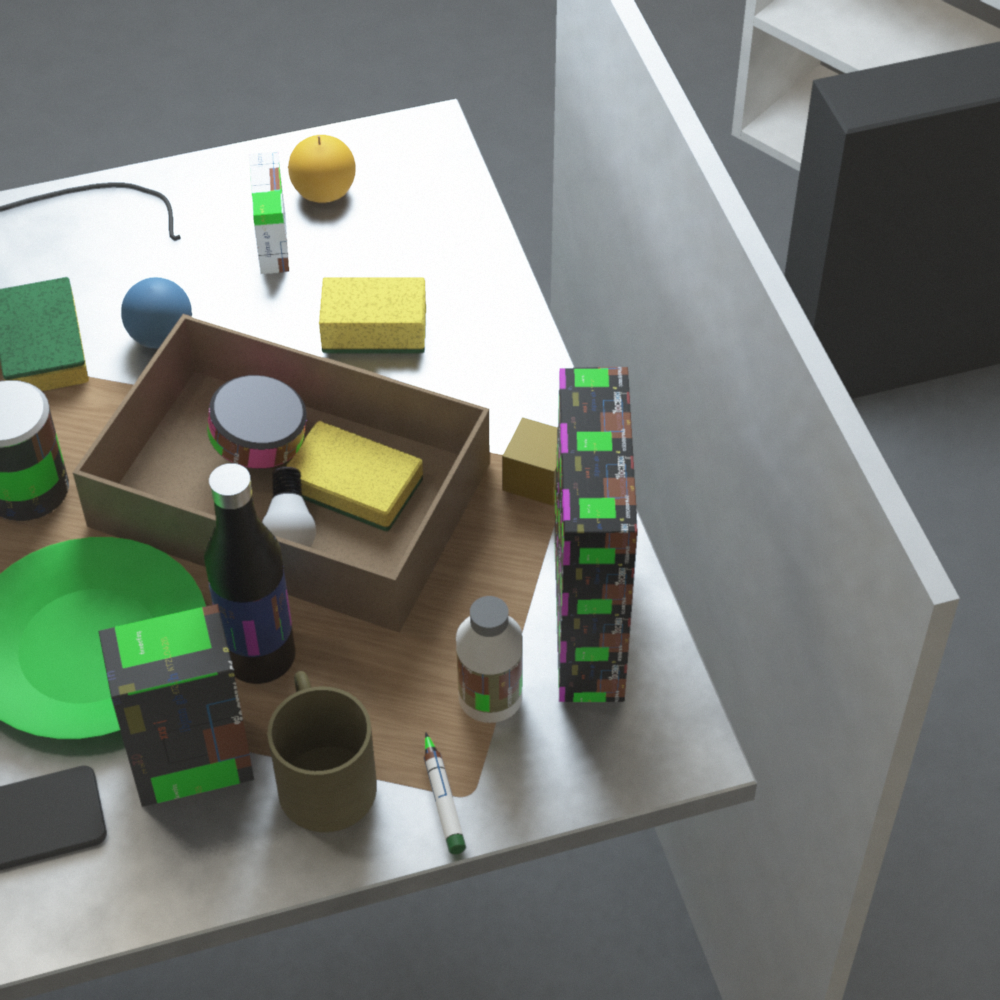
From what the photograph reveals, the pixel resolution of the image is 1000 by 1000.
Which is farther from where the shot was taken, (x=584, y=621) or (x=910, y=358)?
(x=910, y=358)

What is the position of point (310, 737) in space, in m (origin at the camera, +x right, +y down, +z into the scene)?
(-0.151, 0.189, 1.622)

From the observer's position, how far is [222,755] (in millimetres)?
1583

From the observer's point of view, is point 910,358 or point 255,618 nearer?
point 255,618

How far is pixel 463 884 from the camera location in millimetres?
2507

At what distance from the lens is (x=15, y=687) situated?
65.71 inches

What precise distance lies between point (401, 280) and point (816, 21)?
1469mm

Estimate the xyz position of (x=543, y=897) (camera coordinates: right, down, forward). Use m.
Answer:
(0.053, 0.487, 2.495)

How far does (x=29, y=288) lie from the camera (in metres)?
1.924

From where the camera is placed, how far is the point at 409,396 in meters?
1.794

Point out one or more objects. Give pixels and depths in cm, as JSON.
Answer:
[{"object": "box", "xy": [177, 704], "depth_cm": 151.4}]

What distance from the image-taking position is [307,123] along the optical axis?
3385mm

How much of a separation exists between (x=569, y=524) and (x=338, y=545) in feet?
1.093

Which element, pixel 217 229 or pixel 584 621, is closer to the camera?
pixel 584 621

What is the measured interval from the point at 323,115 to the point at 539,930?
60.16 inches

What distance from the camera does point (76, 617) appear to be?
171.8 centimetres

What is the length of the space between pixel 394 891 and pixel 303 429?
427 mm

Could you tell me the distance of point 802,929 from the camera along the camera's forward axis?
200.5 cm
